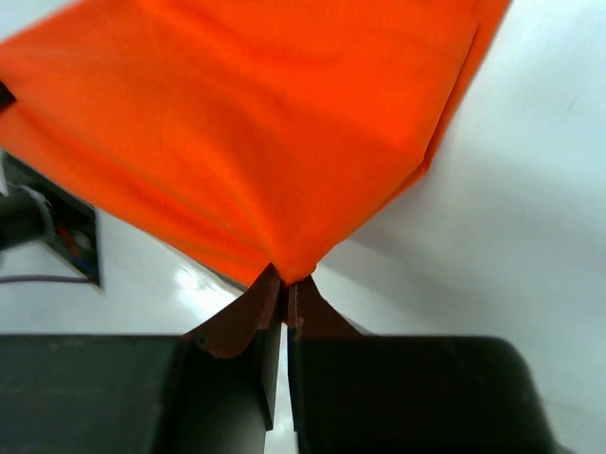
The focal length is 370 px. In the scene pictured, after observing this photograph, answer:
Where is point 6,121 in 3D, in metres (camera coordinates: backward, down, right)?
(-0.214, -0.065, -0.173)

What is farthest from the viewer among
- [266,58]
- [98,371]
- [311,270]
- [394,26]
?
[266,58]

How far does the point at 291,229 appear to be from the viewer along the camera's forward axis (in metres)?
0.145

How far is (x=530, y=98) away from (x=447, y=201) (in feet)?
0.194

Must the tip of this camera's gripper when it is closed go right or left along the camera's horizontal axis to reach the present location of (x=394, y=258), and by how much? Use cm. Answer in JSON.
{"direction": "right", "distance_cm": 6.1}

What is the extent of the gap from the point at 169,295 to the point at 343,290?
19.3cm

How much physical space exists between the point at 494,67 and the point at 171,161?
0.160 meters

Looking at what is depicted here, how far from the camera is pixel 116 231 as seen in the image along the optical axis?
370mm

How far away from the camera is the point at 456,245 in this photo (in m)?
0.199

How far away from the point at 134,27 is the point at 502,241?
245 mm

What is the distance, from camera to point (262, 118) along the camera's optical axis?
19.2 centimetres

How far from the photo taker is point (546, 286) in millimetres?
183

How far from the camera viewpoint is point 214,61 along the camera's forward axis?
0.205m

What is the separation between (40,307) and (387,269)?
1.905 ft

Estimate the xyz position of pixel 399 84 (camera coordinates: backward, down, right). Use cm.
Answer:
(-17.4, -7.0, 4.5)

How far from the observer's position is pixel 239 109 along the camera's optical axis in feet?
0.647

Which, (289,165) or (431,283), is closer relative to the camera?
(289,165)

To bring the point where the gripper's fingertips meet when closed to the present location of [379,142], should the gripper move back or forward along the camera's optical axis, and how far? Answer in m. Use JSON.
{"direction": "forward", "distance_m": 0.029}

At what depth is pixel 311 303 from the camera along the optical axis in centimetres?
10.0

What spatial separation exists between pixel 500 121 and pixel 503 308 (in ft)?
0.322

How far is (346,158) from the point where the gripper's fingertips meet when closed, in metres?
0.063

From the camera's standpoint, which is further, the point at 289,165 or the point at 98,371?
the point at 289,165

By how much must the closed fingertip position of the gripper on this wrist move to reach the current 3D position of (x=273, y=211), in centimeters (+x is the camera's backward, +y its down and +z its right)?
(-0.4, -2.5, -0.6)

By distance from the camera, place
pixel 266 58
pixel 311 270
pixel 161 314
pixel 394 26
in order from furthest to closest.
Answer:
pixel 161 314, pixel 266 58, pixel 394 26, pixel 311 270

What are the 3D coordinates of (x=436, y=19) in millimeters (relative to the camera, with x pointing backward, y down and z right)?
(-161, -94, 58)

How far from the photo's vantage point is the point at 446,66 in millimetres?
165

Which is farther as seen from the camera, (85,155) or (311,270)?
(85,155)
